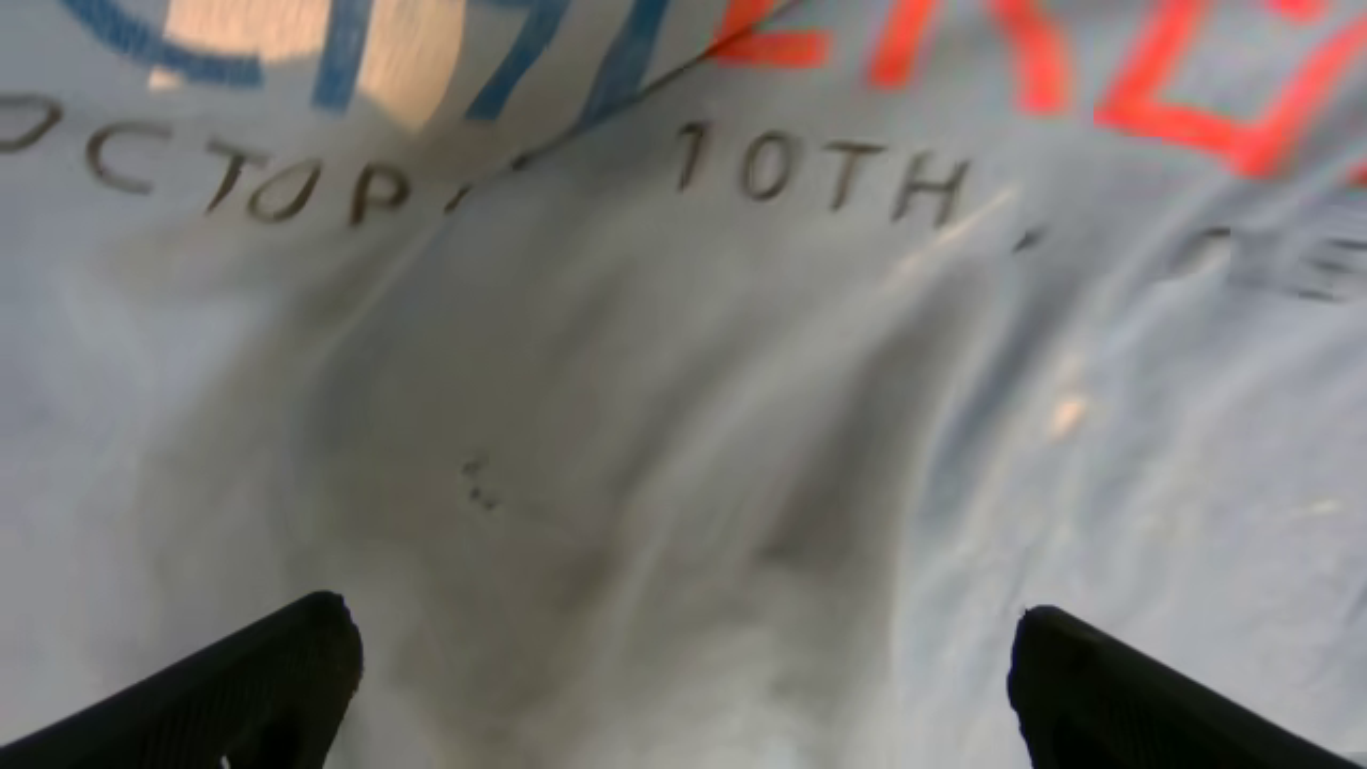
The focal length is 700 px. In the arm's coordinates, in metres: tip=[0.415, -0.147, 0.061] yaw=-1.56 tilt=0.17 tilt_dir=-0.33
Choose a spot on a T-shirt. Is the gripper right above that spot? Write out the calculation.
T-shirt: pixel (710, 340)
Where the gripper would land: (665, 449)
Error right in the image: about 0.009 m
Error up in the image: about 0.025 m
Image right, in the arm's axes = (cos(yaw), sin(yaw)) = (cos(-1.56), sin(-1.56)) = (0.011, -1.000)
Image up, in the arm's axes = (-sin(yaw), cos(yaw)) = (1.000, 0.011)
Move = error right * image right + error up * image up = 0.009 * (0.011, -1.000) + 0.025 * (1.000, 0.011) = (0.025, -0.009) m
New position = tip + move = (0.415, -0.147) + (0.025, -0.009) = (0.440, -0.156) m
Distance to move = sqrt(0.025^2 + (-0.009)^2) = 0.027 m
Lined up (within 0.02 m)? 0.027 >= 0.02, so no
